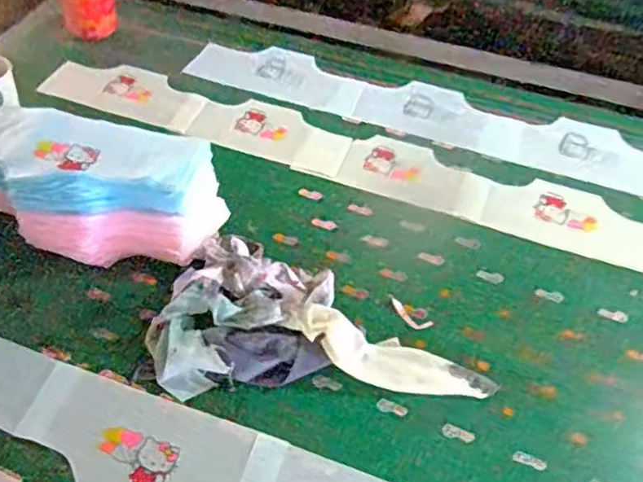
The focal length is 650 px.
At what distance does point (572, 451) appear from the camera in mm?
745

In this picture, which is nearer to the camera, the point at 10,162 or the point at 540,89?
the point at 10,162

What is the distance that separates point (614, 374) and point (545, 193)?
0.31 m

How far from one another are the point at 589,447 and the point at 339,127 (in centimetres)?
59.0

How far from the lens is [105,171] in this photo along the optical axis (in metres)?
0.79

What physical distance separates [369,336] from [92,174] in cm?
38.5

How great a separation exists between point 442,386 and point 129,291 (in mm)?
394

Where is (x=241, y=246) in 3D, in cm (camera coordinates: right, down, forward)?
(-10.3, 0.7, 81.9)

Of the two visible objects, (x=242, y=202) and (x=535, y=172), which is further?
(x=535, y=172)

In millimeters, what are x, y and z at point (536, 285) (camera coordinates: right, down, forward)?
(268, 60, 892)

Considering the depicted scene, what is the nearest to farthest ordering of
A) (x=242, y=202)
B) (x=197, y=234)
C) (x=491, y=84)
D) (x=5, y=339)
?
1. (x=5, y=339)
2. (x=197, y=234)
3. (x=242, y=202)
4. (x=491, y=84)

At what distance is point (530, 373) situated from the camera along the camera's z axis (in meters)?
0.79

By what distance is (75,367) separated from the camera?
0.71 metres

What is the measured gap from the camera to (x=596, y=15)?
5.426 feet

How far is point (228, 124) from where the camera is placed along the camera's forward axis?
1041mm

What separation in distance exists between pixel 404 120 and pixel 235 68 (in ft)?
1.05

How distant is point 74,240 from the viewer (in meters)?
0.79

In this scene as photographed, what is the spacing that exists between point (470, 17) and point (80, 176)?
126.1 centimetres

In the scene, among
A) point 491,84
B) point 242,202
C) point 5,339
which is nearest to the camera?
point 5,339

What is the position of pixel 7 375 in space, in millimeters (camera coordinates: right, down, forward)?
(-359, 154, 689)

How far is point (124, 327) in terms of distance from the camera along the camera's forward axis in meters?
0.77

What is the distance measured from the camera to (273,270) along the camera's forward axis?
783 mm

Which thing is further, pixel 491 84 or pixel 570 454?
pixel 491 84
